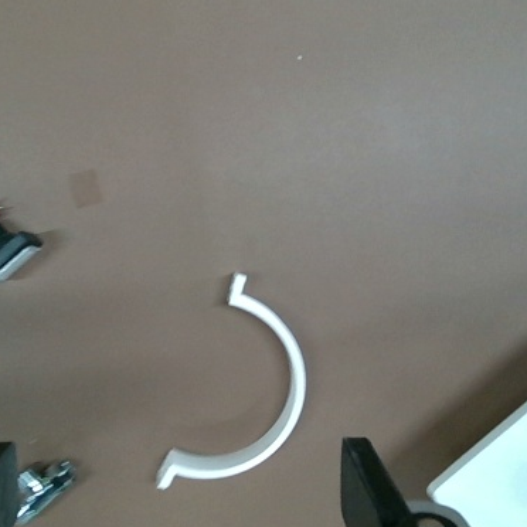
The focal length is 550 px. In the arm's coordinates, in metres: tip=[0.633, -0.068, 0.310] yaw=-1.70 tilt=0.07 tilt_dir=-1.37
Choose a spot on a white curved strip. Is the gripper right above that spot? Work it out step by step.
White curved strip: at (182, 463)
Spot straight below the gripper: (182, 292)
Error right in the image ≈ -0.004 m
Error up in the image ≈ -0.148 m
Image right, in the arm's axes = (cos(yaw), sin(yaw)) = (cos(-1.70), sin(-1.70)) = (-0.129, -0.992)
Image up, in the arm's axes = (-sin(yaw), cos(yaw)) = (0.992, -0.129)
Move = error right × image right + error up × image up = -0.004 × (-0.129, -0.992) + (-0.148) × (0.992, -0.129) = (-0.146, 0.023) m
Goal = tip + move = (0.633, -0.068) + (-0.146, 0.023) = (0.487, -0.045) m
Distance to move = √((-0.146)² + 0.023²) = 0.148 m
Lined up (within 0.02 m)? 0.148 ≥ 0.02, so no
